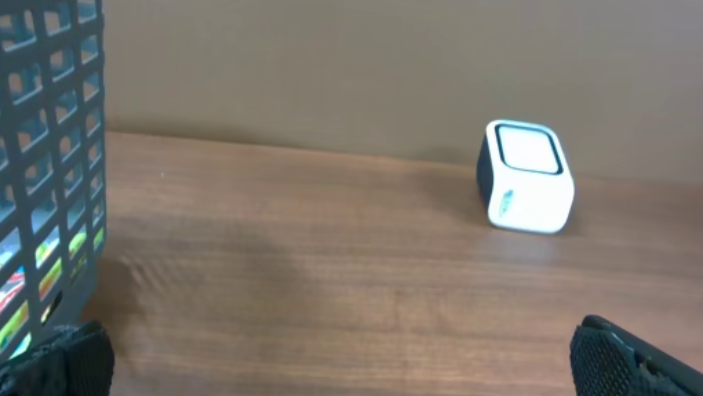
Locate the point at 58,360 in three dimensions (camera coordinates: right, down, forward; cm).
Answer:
(-5.0, 2.8, 7.6)

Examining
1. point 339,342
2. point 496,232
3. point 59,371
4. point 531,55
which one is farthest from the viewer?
point 531,55

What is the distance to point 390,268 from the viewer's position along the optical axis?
1.385 feet

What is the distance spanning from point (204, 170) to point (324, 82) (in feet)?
0.636

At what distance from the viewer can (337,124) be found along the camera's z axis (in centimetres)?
62.5

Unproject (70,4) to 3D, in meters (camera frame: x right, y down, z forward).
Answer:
(-0.139, -0.096, 0.214)

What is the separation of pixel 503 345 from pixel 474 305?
0.146 feet

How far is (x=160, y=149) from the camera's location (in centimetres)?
57.7

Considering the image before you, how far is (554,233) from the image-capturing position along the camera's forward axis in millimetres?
513

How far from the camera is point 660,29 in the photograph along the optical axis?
1.864ft

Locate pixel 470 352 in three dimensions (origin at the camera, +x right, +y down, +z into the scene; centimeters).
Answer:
(9.0, 11.7, 34.4)

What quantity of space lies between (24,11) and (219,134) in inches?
17.79

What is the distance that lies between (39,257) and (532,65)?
1.894 ft

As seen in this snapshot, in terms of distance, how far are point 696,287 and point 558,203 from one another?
0.501 feet

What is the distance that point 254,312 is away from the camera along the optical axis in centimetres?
35.1

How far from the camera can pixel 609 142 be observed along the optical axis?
651mm

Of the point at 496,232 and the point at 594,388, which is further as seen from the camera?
the point at 496,232

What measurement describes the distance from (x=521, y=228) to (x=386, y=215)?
153 mm

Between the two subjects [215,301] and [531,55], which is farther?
[531,55]

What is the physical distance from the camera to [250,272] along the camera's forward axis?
391mm

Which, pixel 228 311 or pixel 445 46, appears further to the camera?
pixel 445 46

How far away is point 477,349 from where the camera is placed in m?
0.348

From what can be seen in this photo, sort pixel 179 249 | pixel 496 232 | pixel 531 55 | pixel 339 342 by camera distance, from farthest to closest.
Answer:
pixel 531 55
pixel 496 232
pixel 179 249
pixel 339 342
